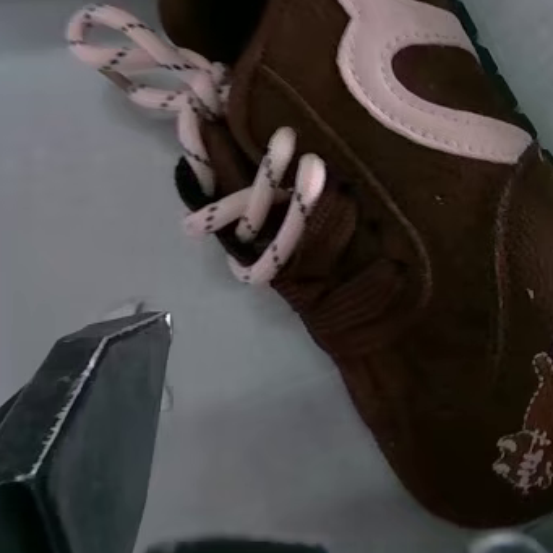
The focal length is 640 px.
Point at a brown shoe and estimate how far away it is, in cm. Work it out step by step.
Pixel: (428, 244)
Edges: (271, 282), (523, 121)
Size in pixels = sqrt((523 - 271)^2 + (282 - 121)^2) = 299 px
True size ≈ 6.6 cm
Depth = focal length * true size / size in pixels = 640 * 6.6 / 299 = 14.1 cm
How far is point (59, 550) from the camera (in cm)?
6.2
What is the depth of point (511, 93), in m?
0.151
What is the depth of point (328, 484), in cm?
15.2
